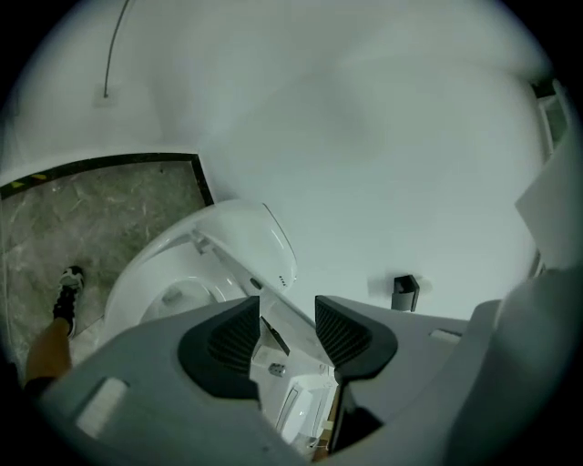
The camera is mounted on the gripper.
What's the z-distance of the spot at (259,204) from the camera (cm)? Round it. around 41 cm
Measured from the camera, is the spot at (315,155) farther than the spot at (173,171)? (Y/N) N
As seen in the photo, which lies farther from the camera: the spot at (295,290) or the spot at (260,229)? the spot at (295,290)
